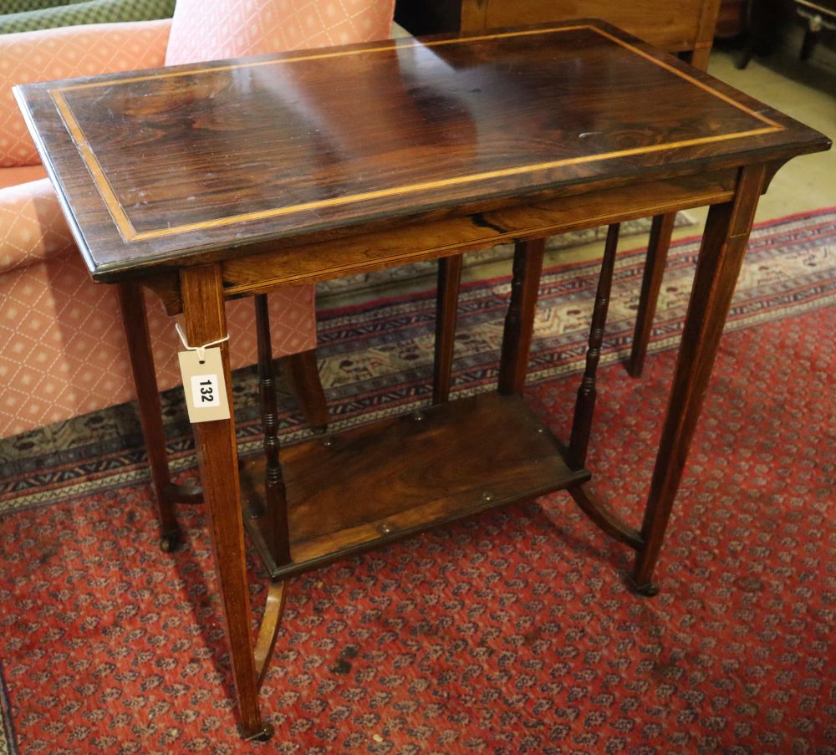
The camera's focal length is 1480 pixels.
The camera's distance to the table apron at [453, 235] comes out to 4.7 feet.
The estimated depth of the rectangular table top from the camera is 5.0 feet.
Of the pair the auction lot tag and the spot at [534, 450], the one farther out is the spot at [534, 450].
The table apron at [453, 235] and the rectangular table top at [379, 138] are 0.5 feet apart.
